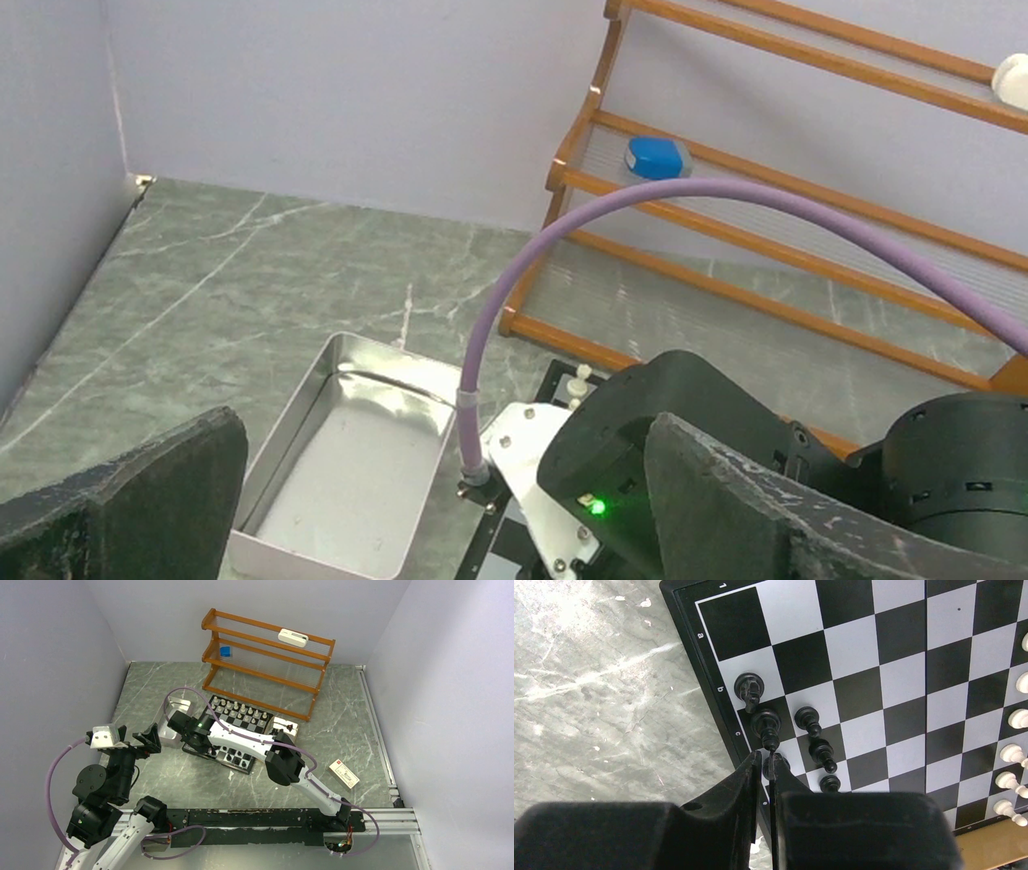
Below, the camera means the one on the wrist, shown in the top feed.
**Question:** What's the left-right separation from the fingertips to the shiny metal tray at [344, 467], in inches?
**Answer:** 3.6 left

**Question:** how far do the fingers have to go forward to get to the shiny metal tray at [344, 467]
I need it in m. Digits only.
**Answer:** 0.178

